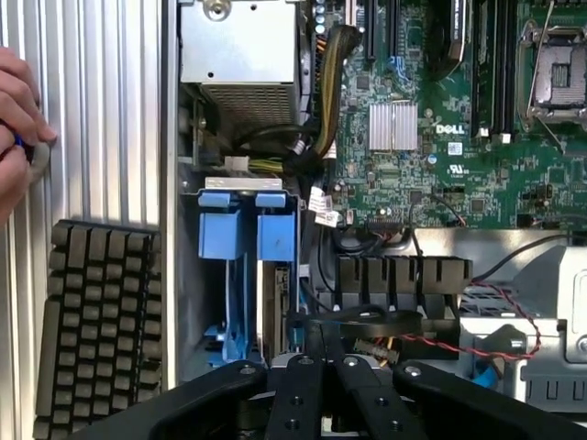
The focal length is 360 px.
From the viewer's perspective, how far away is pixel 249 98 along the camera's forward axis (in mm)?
223

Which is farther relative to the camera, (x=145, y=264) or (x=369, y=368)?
(x=145, y=264)

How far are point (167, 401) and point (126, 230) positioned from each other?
0.987ft

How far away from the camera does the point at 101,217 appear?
373mm

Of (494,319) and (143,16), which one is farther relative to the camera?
(143,16)

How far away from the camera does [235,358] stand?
236 mm

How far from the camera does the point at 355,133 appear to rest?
0.341 m

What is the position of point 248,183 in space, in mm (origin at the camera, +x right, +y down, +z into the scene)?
(-26, -23, 207)

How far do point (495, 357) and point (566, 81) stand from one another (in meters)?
0.279

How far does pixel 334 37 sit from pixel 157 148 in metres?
0.210

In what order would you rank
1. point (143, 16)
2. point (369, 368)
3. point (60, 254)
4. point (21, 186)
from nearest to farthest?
point (369, 368)
point (21, 186)
point (60, 254)
point (143, 16)

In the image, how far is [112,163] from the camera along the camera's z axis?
37.2 cm

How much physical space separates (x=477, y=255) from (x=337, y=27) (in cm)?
24.8

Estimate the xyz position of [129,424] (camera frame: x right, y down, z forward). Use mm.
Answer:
(-35, 44, 77)

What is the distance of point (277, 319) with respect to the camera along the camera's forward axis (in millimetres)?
215

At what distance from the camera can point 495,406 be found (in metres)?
0.084

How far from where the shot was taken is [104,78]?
369mm
